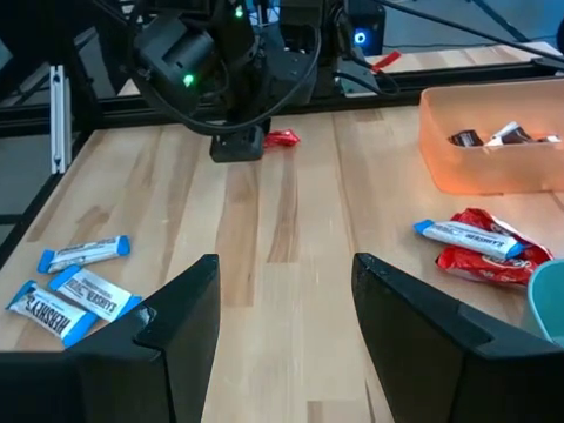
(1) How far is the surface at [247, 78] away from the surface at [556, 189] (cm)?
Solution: Straight-line distance, the surface at [247, 78] to the surface at [556, 189]: 34.1 centimetres.
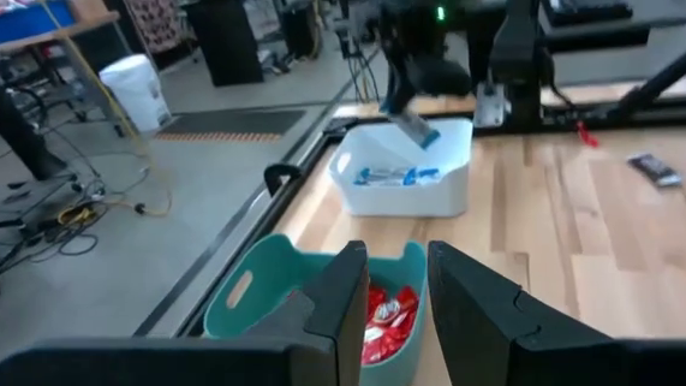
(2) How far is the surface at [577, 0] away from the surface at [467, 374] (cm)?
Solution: Straight-line distance, the surface at [577, 0] to the surface at [467, 374]: 106.3 centimetres.
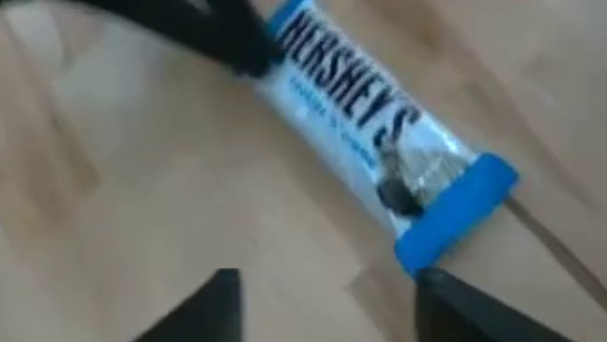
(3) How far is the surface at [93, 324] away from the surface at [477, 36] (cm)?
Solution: Straight-line distance, the surface at [93, 324] to the surface at [477, 36]: 14.0 centimetres.
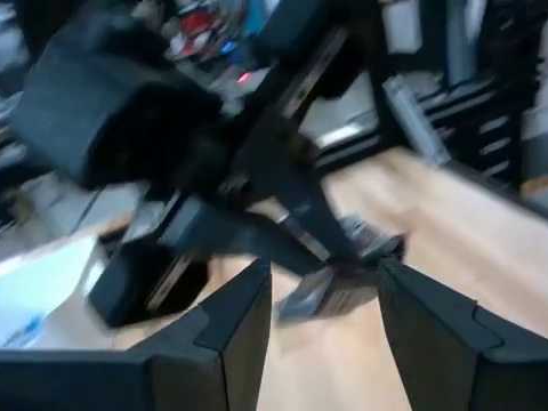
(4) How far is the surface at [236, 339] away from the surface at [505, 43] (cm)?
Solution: Straight-line distance, the surface at [236, 339] to the surface at [505, 43]: 69.9 centimetres.
